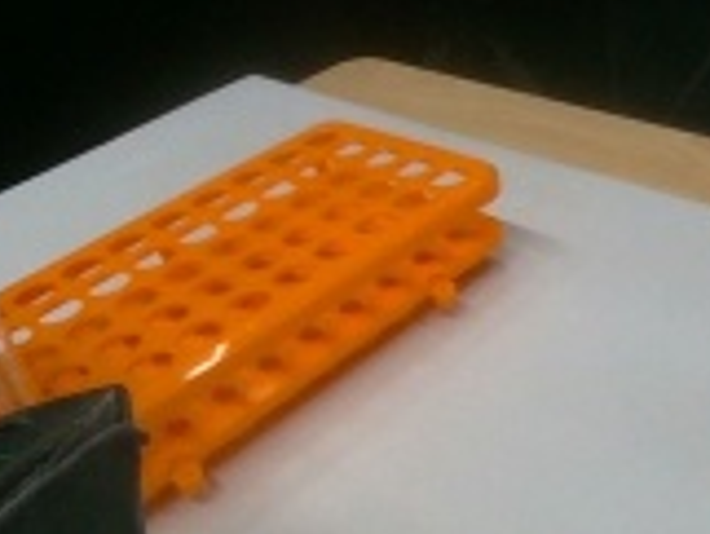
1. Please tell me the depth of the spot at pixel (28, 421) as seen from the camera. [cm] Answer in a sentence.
It's 8.4 cm away.
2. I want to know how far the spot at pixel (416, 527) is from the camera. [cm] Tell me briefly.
32.4 cm.
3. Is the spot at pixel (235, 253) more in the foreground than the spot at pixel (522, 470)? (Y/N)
N.
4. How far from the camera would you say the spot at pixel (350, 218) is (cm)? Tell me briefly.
Maybe 41.7 cm.
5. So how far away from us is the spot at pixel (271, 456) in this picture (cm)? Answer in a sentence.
It's 37.2 cm away.
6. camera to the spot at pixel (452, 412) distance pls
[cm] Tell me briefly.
Roughly 37.0 cm from the viewpoint.
